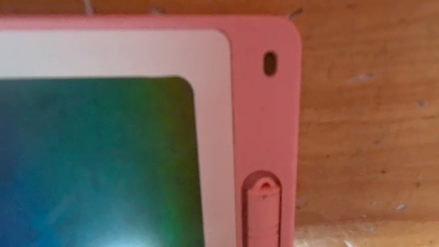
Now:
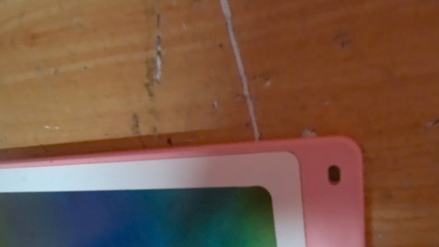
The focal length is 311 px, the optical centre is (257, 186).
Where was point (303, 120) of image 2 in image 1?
out of view
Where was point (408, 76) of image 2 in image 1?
out of view
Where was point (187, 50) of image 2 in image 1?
out of view
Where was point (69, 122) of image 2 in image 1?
out of view
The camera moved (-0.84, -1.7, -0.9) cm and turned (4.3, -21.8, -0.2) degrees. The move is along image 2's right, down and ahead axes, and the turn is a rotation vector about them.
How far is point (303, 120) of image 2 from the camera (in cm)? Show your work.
Match in image 1: out of view, so can't triangulate
Depth by eye ≈ 8.4 cm
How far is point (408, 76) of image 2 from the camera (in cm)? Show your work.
Match in image 1: out of view, so can't triangulate
Depth by eye ≈ 7.4 cm
